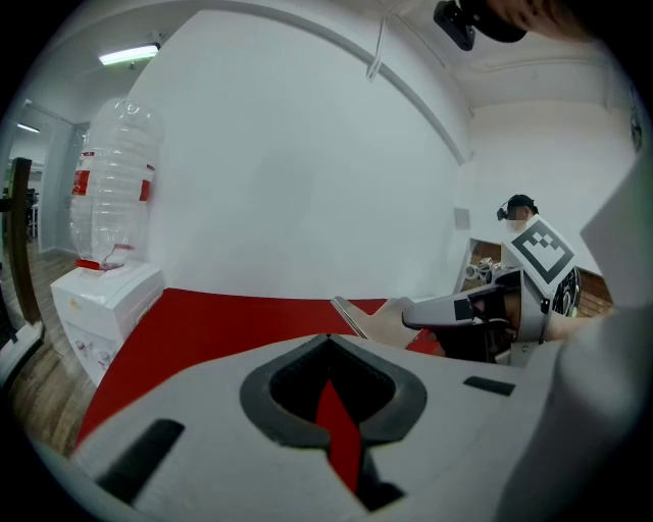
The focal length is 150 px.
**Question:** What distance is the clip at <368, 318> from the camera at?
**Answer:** ~7.5 inches

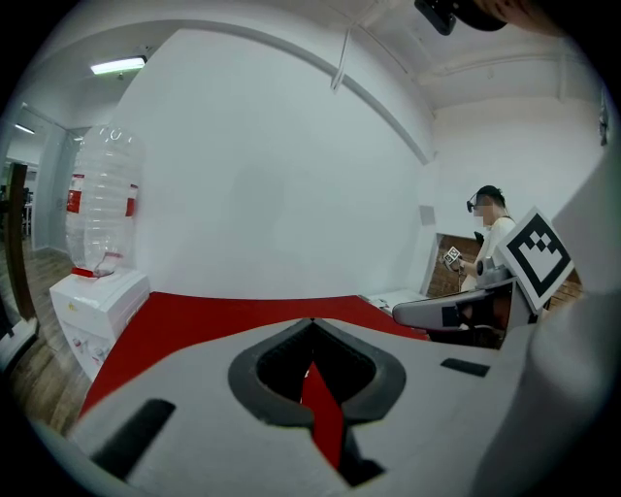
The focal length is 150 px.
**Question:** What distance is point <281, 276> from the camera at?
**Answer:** ~28.2 inches

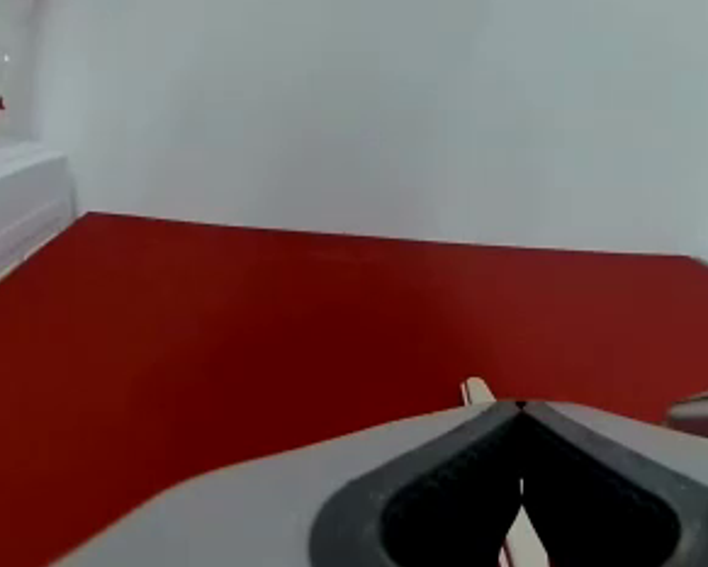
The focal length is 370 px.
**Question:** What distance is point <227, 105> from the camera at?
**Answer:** ~18.6 inches

